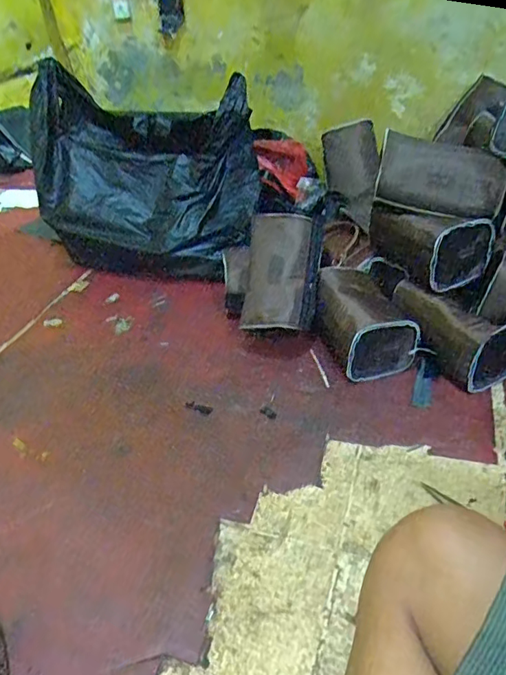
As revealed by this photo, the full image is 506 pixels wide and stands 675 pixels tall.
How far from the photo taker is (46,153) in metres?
1.433

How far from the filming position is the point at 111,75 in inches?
70.26

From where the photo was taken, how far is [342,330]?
1039 millimetres

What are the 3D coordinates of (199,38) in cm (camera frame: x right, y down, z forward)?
(-15.9, -88.0, 152.4)

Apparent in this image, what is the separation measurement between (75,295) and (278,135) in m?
0.734

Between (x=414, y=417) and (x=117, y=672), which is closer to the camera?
(x=117, y=672)

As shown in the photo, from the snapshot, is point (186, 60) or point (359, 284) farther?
point (186, 60)

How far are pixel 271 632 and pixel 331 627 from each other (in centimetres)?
7.2

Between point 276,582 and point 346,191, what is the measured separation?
106.5 centimetres

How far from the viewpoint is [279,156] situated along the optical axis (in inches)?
60.02

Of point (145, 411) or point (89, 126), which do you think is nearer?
point (145, 411)

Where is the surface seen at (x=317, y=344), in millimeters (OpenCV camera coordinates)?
(134, 14, 1072)

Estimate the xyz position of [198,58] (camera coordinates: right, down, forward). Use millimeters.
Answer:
(-168, -858, 1594)

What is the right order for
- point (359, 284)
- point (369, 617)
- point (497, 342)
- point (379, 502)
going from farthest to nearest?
point (359, 284) → point (497, 342) → point (379, 502) → point (369, 617)

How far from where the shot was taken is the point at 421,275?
1.151 m

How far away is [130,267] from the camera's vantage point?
141.8 centimetres

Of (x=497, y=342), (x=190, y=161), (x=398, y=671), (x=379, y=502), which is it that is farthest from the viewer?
(x=190, y=161)

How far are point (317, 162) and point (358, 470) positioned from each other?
3.896ft

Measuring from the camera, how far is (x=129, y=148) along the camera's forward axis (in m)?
1.367

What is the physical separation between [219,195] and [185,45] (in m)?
0.542

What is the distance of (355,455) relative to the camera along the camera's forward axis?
2.781 feet

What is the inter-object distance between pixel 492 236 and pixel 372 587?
0.733m

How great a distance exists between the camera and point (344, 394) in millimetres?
987
